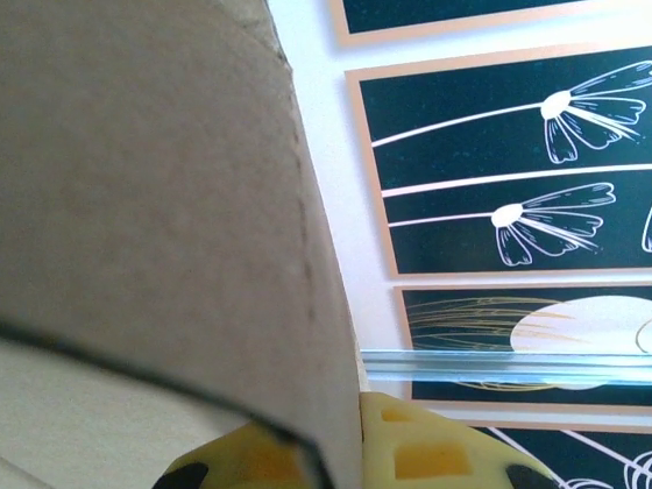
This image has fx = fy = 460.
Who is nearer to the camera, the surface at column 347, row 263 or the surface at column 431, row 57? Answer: the surface at column 431, row 57
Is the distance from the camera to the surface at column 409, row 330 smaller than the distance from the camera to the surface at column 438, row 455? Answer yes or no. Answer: no
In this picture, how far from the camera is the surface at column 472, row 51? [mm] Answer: 361 millimeters
